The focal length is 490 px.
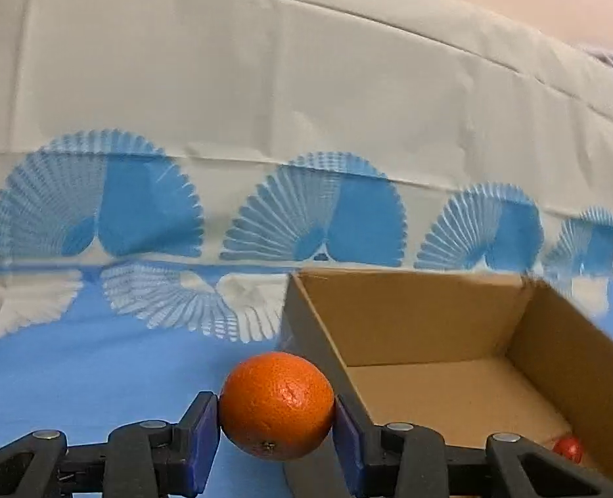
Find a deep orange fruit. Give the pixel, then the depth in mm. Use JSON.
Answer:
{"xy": [278, 406], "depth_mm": 138}

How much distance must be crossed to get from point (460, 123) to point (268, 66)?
0.310 m

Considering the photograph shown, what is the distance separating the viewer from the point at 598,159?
841 mm

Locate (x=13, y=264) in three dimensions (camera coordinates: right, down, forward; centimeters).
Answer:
(-34.8, 1.3, 50.9)

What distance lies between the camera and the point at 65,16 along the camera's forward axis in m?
0.471

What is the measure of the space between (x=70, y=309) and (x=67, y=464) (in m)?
0.471

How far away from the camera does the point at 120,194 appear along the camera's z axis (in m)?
0.546

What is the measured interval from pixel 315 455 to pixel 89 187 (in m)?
0.399

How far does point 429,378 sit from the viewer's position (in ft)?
1.515

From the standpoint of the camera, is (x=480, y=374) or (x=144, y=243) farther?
(x=144, y=243)

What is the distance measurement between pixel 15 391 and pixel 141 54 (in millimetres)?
391

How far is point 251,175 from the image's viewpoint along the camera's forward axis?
0.600m

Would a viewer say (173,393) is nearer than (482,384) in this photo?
Yes

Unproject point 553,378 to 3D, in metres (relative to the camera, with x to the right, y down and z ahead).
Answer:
(0.258, 0.129, 0.449)

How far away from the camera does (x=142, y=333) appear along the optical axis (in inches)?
18.86

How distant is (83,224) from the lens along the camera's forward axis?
1.759 ft

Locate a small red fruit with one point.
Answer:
[569,449]

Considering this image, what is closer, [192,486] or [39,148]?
[192,486]

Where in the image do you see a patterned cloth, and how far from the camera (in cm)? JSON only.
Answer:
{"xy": [227, 123], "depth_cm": 57.7}

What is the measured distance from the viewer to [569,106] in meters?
0.790
